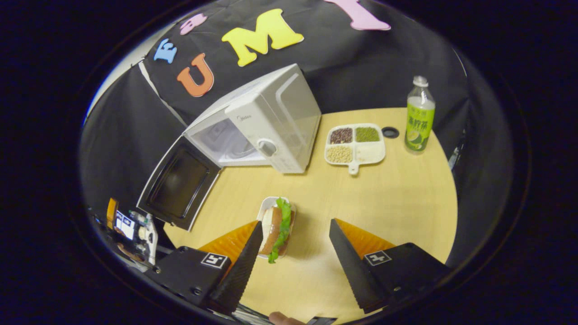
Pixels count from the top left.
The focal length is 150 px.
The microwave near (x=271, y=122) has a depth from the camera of 9.6 inches.
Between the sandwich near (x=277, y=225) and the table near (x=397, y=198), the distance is 9.2 inches.
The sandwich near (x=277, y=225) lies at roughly 7.0 inches from the camera.
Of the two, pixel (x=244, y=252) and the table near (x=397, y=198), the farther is the table near (x=397, y=198).
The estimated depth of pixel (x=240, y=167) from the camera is 21.1 inches.
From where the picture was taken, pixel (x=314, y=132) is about 16.7 inches away.
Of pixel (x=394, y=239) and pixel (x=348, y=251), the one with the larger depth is pixel (x=394, y=239).
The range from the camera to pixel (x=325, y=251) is 8.5 inches.
